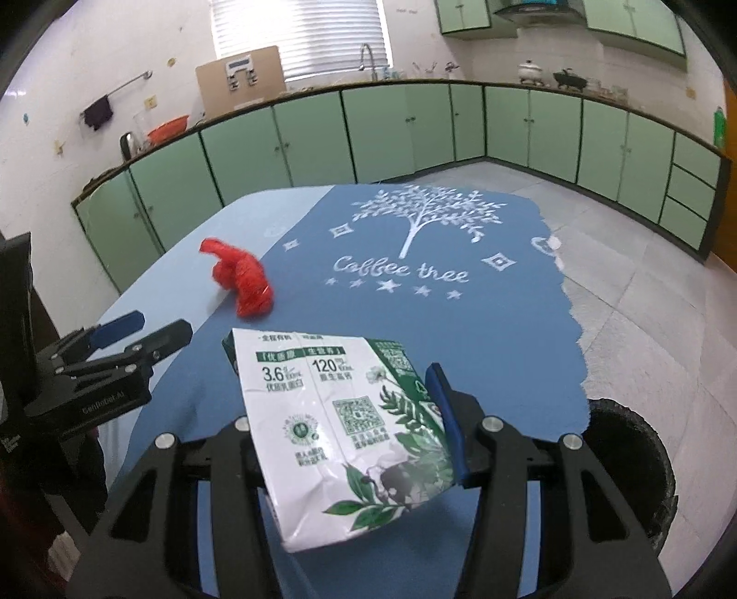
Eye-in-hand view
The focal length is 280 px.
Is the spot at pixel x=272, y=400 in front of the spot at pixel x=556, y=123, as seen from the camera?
yes

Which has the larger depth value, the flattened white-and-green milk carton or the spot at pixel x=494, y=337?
the spot at pixel x=494, y=337

